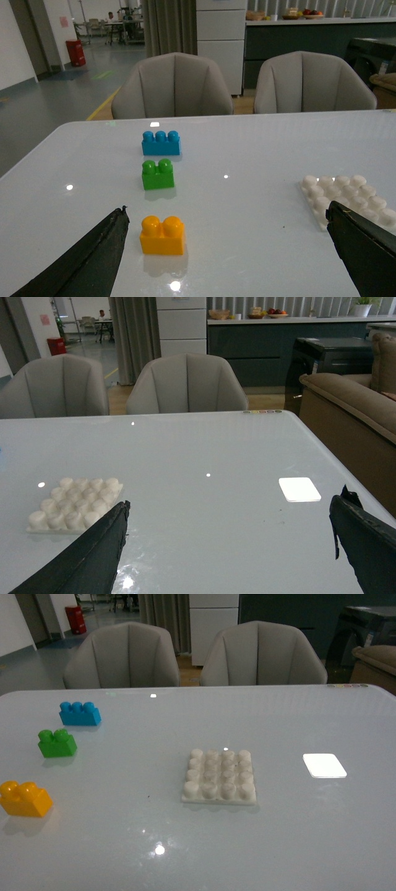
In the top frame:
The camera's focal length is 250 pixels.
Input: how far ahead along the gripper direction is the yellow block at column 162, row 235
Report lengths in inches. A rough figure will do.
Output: 7in.
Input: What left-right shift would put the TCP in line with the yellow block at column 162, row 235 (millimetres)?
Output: 62mm to the left.
